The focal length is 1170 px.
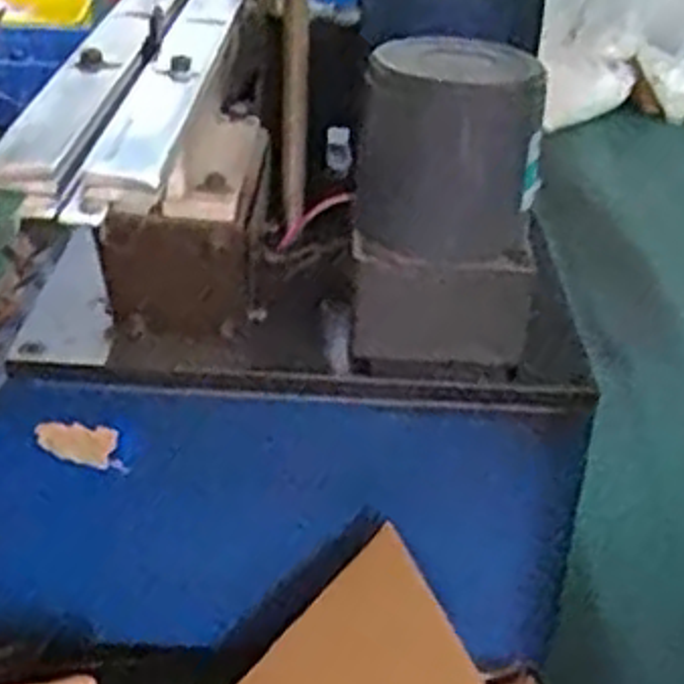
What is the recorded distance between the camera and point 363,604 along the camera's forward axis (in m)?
0.499

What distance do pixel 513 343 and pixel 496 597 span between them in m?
0.115

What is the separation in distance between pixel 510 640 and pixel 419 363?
0.440ft

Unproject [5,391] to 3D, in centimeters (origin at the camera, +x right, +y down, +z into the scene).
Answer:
(-14.9, 2.2, 52.0)

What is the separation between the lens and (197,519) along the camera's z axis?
530 millimetres

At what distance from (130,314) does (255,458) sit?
84 millimetres

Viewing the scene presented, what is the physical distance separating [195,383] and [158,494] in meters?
0.057

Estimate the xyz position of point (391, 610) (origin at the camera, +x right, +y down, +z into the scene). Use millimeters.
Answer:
(20, 110, 483)

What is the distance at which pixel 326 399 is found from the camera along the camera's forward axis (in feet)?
1.683

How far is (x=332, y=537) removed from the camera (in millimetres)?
527

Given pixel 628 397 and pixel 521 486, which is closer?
pixel 521 486

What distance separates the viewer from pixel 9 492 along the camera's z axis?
0.536 m

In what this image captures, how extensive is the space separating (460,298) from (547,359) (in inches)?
1.85

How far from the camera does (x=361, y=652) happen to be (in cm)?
49.0

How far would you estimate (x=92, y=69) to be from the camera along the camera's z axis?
1.513 ft

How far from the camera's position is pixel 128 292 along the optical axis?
0.510 m

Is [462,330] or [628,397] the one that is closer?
[462,330]

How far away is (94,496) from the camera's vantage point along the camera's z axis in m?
0.534

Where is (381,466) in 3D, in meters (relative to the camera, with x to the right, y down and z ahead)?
(0.018, 0.055, 0.517)

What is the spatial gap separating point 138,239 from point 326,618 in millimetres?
182

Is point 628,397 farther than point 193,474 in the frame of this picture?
Yes
